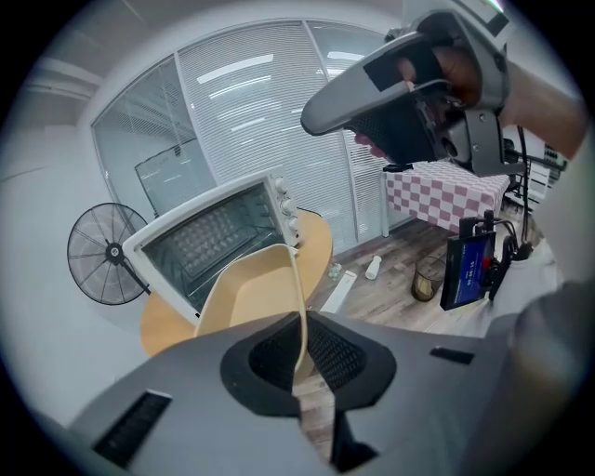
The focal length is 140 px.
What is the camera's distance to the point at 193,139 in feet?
2.503

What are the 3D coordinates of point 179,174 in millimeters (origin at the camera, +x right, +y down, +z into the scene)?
(-943, -509, 842)

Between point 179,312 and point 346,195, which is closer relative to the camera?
point 179,312

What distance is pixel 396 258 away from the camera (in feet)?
3.818

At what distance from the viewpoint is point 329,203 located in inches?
48.76

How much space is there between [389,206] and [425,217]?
52.3 centimetres

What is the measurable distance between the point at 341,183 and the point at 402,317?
45.53 inches

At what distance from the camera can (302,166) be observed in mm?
1051

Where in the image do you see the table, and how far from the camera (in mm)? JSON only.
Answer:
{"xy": [316, 250], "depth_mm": 441}

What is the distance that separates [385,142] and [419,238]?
1.732 m

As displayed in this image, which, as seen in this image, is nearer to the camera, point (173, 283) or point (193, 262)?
point (173, 283)

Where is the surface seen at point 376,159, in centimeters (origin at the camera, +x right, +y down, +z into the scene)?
(74.6, -77.3, 115.1)

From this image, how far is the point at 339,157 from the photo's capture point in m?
1.082

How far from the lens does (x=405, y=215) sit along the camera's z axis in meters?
1.531

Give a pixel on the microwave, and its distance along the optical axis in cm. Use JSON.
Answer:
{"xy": [218, 241], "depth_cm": 49.9}

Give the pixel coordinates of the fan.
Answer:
(102, 257)

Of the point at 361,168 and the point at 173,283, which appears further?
the point at 361,168

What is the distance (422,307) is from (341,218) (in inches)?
39.77

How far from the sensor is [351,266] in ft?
4.134

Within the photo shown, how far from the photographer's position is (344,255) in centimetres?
141.7
